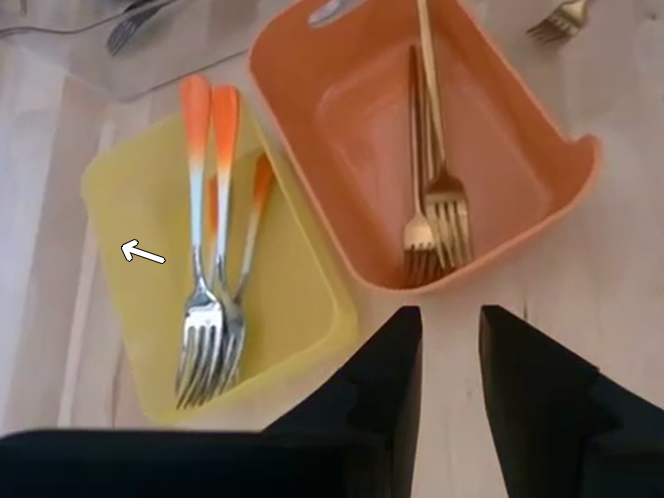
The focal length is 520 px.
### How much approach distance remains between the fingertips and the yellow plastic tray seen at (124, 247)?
22.5 cm along the approach axis.

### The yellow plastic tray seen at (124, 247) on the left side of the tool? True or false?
True.

